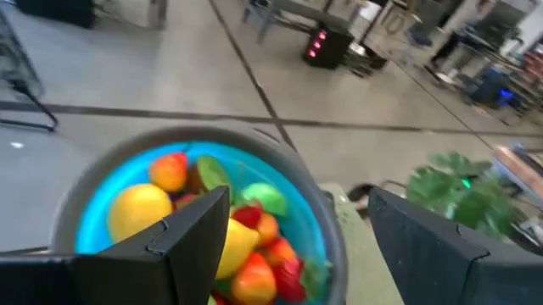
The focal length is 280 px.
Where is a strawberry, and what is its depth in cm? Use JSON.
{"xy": [248, 214], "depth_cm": 21.8}
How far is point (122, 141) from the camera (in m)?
0.211
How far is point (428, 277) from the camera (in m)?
0.071
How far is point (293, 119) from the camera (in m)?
2.559
